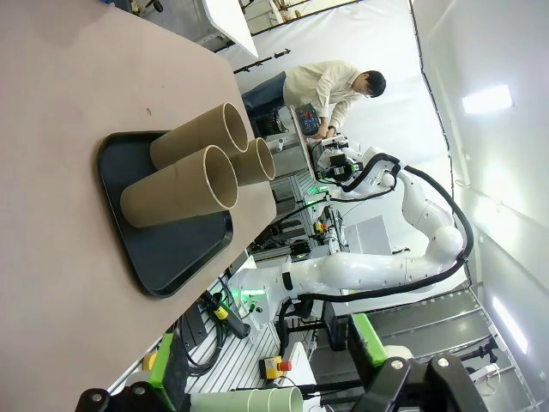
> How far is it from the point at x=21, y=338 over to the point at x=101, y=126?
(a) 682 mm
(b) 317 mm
b
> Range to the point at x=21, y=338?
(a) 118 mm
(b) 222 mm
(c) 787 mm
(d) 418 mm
b
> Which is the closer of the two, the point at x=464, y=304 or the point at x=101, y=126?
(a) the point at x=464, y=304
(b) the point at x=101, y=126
b
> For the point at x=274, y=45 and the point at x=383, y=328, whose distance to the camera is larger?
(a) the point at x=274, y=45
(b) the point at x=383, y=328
b
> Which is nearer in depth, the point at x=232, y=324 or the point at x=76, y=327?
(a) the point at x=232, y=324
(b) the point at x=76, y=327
b
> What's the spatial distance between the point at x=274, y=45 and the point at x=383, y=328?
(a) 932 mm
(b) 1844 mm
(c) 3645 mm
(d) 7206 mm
c
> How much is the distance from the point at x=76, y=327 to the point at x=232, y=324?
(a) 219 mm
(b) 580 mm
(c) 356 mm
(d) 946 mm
b
